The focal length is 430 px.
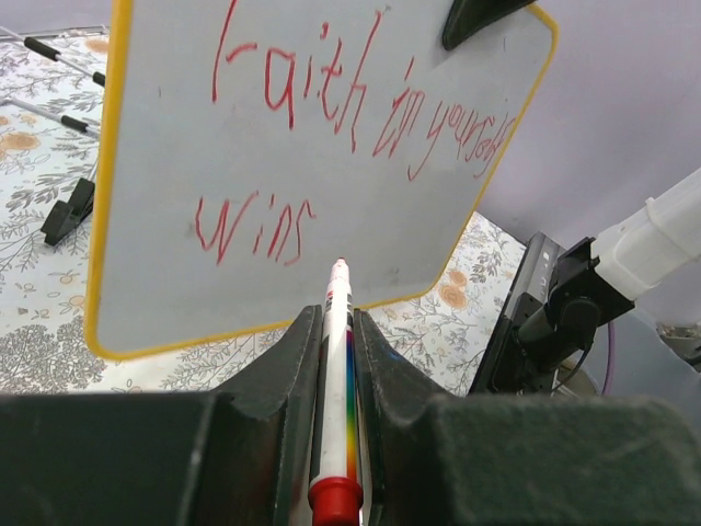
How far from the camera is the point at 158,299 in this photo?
0.798 ft

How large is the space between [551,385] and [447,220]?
0.24 m

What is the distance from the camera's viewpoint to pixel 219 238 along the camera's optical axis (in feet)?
0.82

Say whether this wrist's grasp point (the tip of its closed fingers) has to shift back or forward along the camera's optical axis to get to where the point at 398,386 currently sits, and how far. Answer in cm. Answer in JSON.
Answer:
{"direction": "back", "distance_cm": 6.8}

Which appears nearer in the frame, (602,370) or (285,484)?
(285,484)

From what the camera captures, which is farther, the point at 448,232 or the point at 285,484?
the point at 448,232

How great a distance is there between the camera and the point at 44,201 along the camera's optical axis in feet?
1.32

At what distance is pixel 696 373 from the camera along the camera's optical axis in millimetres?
650

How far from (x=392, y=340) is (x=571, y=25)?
0.50m

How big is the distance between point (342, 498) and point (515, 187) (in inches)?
28.98

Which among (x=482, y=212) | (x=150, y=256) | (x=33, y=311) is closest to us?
(x=150, y=256)

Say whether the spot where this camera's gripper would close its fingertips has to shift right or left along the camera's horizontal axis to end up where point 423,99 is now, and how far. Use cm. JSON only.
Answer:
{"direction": "right", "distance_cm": 5.8}

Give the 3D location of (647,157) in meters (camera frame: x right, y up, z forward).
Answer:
(0.445, 0.159, 0.617)

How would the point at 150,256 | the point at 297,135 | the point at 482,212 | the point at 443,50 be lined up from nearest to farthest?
the point at 150,256 < the point at 297,135 < the point at 443,50 < the point at 482,212

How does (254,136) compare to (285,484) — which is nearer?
(285,484)

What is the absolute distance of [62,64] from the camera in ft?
1.80

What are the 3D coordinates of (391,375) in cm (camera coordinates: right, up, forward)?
(1.0, -2.2, 8.7)

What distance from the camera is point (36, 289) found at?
34.3 centimetres

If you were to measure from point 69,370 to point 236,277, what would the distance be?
15.3 cm

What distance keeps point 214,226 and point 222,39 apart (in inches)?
3.79

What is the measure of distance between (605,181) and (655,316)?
25.0cm

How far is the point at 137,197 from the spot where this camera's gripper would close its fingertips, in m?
0.12

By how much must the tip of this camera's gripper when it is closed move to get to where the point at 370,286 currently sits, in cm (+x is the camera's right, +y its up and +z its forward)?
(2.8, 0.0, 25.2)

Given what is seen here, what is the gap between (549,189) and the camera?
0.70 meters

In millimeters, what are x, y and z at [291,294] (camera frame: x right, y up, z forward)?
(-38, -21, 325)

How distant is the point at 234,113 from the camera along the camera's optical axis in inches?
8.47

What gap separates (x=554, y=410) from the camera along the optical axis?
0.03 metres
